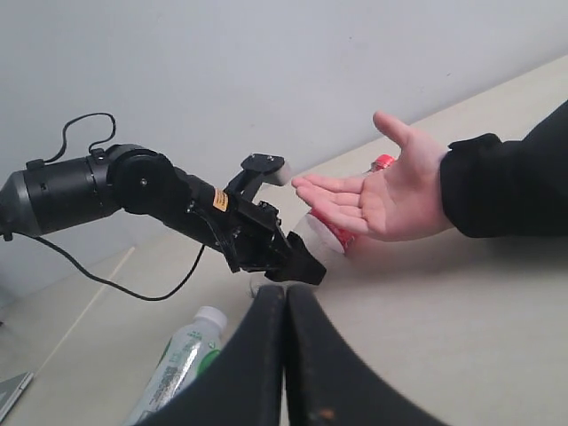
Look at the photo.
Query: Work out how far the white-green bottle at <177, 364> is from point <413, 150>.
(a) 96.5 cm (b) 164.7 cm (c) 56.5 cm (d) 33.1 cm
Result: (d)
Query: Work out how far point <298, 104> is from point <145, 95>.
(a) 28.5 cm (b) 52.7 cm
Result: (a)
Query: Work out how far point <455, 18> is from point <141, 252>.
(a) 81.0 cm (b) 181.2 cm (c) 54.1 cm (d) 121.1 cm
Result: (a)
